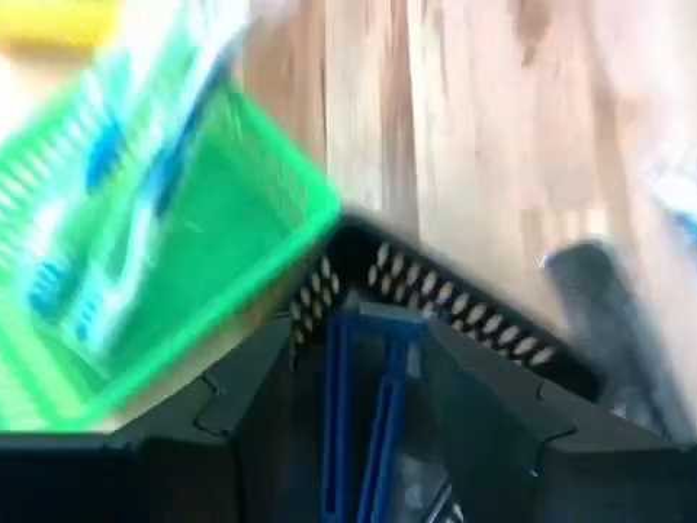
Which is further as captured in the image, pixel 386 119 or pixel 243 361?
pixel 386 119

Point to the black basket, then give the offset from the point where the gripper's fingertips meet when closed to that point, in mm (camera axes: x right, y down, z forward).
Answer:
(458, 297), offset (39, -7, 73)

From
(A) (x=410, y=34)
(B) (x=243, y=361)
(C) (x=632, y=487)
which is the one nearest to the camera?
(C) (x=632, y=487)

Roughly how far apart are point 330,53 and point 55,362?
0.21 metres

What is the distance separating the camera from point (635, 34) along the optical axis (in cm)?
26.1

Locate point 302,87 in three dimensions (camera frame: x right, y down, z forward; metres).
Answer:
(-0.025, -0.093, 0.253)

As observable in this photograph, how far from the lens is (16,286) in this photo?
0.677 ft

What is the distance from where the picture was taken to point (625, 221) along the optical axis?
0.24 m

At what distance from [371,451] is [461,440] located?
129 mm

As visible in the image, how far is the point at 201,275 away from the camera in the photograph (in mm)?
225

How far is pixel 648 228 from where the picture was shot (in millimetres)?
235

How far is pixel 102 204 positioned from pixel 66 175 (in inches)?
0.73

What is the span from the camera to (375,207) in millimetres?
237

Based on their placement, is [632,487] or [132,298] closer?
[632,487]

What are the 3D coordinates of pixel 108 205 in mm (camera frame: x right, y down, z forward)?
(-105, -24, 198)

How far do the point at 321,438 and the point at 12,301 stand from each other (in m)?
0.16

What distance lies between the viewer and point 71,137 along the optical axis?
18.7cm

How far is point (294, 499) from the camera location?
19.8cm
